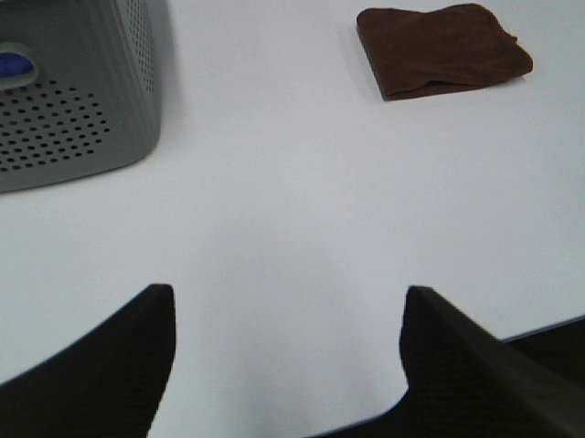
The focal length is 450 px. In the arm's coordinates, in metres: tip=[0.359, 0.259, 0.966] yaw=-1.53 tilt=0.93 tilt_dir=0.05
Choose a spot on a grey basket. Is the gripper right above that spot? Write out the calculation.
Grey basket: pixel (79, 116)
Spot straight below the gripper: (284, 425)
Offset right in the picture ≈ -0.169 m
Offset up in the picture ≈ 0.218 m
Picture right, in the arm's axes = (cos(yaw), sin(yaw)) = (cos(-1.53), sin(-1.53)) = (0.041, -0.999)
Picture up, in the arm's axes = (-sin(yaw), cos(yaw)) = (0.999, 0.041)
Move = offset right * picture right + offset up * picture up = -0.169 * (0.041, -0.999) + 0.218 * (0.999, 0.041) = (0.211, 0.178) m
Target = tip + move = (0.359, 0.259) + (0.211, 0.178) = (0.570, 0.437) m
Length of the move = sqrt(0.211^2 + 0.178^2) = 0.276 m
Lined up (within 0.02 m)? 0.276 >= 0.02, so no
